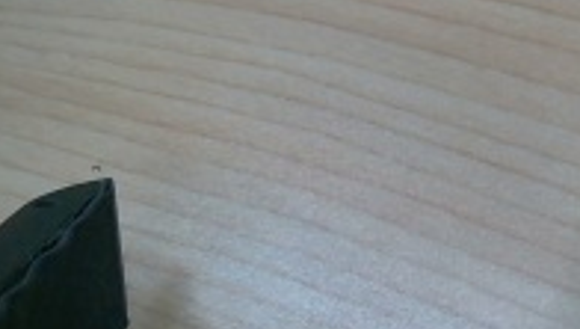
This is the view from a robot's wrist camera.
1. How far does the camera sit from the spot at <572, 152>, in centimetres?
The spot at <572, 152> appears at a camera distance of 10.9 centimetres.
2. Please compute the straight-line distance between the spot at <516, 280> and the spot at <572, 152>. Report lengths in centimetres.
In the real scene, the spot at <516, 280> and the spot at <572, 152> are separated by 2.6 centimetres, point to point.
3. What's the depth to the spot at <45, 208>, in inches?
In camera coordinates, the spot at <45, 208> has a depth of 3.2 inches.
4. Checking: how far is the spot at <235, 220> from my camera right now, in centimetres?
The spot at <235, 220> appears at a camera distance of 11.2 centimetres.
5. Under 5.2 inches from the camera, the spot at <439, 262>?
Yes.
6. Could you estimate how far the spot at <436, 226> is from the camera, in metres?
The spot at <436, 226> appears at a camera distance of 0.106 metres.
